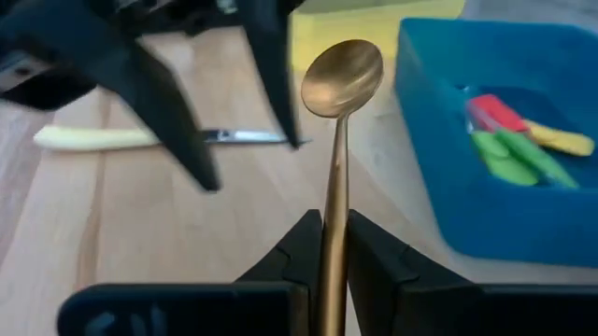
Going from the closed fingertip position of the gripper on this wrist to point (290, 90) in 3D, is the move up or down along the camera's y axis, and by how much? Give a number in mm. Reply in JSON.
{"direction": "up", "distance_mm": 43}

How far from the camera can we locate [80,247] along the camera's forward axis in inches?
6.88

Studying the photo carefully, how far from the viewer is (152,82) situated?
0.095 metres

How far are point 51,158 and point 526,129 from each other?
38.8cm

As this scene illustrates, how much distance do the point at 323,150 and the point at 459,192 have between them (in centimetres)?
11.2

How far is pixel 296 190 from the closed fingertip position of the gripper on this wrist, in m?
0.107

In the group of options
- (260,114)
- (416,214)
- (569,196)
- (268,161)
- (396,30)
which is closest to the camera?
(569,196)

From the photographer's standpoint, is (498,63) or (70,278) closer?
(70,278)

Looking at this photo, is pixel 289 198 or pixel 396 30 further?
pixel 396 30

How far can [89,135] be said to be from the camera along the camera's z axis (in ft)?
0.794

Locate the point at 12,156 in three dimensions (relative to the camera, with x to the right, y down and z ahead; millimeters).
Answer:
(-226, -11, 235)

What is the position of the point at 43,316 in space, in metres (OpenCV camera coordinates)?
(-0.124, 0.071, 0.145)

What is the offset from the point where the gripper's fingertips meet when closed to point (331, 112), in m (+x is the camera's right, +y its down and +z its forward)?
(0.004, -0.046, 0.033)

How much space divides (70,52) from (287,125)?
6.9 centimetres

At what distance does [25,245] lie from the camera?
17.5cm

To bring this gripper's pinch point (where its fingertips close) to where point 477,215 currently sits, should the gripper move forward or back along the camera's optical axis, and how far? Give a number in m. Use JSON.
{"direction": "forward", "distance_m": 0.051}

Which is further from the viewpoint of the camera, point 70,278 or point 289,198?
point 289,198

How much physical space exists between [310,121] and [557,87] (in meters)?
0.272

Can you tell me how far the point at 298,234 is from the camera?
0.082 m

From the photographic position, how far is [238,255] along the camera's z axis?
0.569 feet

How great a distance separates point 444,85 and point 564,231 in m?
0.221

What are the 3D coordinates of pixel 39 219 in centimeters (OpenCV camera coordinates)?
(-16.5, 3.1, 18.9)

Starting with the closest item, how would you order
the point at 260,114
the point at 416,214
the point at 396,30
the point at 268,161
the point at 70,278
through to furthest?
1. the point at 70,278
2. the point at 416,214
3. the point at 268,161
4. the point at 260,114
5. the point at 396,30

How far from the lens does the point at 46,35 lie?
0.287ft

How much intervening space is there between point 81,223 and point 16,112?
0.185m

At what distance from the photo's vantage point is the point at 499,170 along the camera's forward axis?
8.21 inches

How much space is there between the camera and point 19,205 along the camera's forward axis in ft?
0.647
